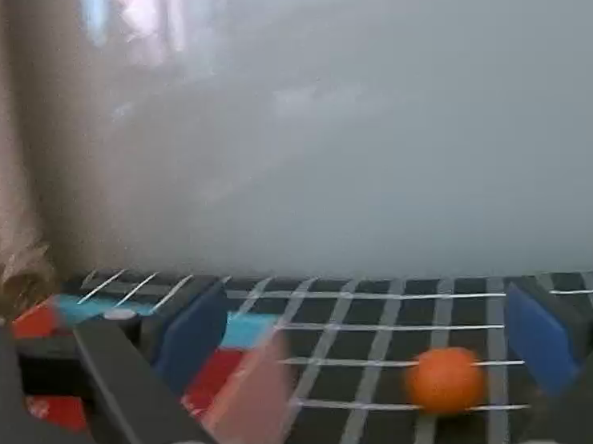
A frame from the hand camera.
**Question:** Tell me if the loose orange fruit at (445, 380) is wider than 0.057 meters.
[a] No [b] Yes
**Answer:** [a] No

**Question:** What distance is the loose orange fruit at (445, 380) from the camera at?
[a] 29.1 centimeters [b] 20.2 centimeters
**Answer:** [a] 29.1 centimeters

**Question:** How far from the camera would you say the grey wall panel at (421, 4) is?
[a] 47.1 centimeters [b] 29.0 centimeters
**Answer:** [a] 47.1 centimeters

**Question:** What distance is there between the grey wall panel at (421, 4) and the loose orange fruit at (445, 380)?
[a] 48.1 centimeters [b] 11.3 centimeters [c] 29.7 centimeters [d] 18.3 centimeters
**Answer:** [c] 29.7 centimeters

